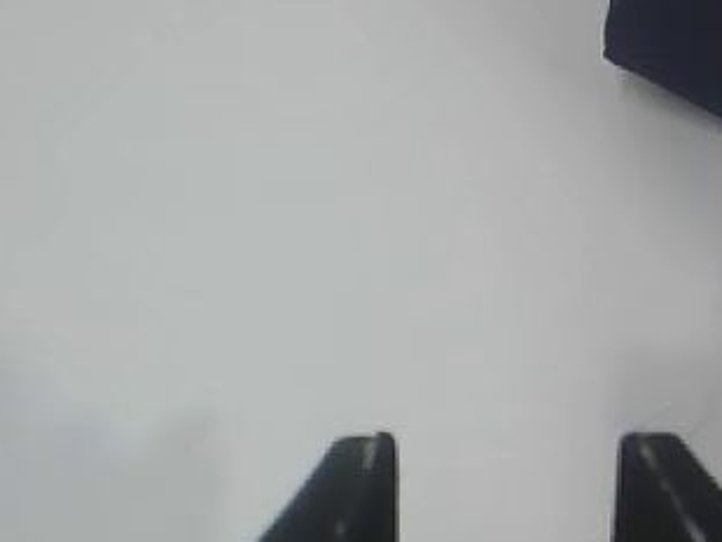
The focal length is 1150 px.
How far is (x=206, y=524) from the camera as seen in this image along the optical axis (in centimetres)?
36.8

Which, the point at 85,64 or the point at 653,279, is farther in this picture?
the point at 85,64

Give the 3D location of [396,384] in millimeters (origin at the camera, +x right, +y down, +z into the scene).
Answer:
(12, 37, 383)

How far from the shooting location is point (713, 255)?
1.280 ft

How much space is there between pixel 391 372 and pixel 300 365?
3.1cm

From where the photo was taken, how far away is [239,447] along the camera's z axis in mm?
380

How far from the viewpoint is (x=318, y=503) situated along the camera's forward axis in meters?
0.101

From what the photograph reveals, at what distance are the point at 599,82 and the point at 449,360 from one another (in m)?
0.136

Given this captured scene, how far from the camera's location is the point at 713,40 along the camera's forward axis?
37.7 cm

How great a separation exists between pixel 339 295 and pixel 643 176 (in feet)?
0.392

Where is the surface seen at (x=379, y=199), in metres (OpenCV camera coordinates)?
(0.007, -0.027, 0.428)

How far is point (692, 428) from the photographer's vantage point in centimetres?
35.6

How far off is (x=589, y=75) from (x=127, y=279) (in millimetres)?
192

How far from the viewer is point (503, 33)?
18.37 inches

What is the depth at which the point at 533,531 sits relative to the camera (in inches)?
13.69

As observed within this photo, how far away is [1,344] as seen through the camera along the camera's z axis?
1.373ft

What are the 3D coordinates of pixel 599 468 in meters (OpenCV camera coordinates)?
(0.074, 0.061, 0.354)

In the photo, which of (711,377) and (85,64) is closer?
(711,377)

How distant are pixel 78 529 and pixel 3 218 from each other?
0.443 ft

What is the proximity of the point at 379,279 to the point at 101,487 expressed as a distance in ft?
0.370
